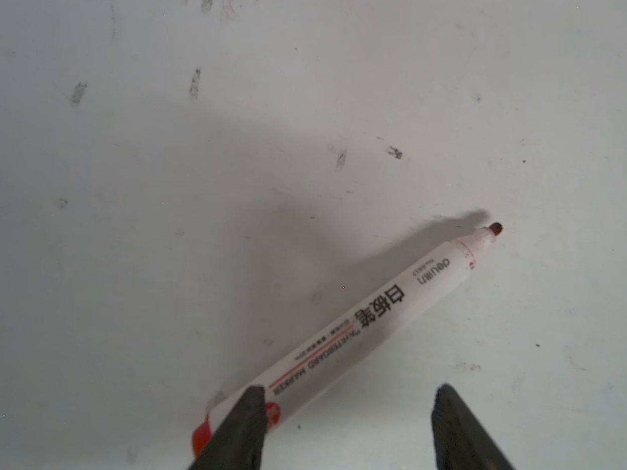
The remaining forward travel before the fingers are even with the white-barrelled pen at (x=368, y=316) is 0.027 m.
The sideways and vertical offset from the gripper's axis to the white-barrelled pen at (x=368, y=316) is 0.008 m right and 0.005 m up.
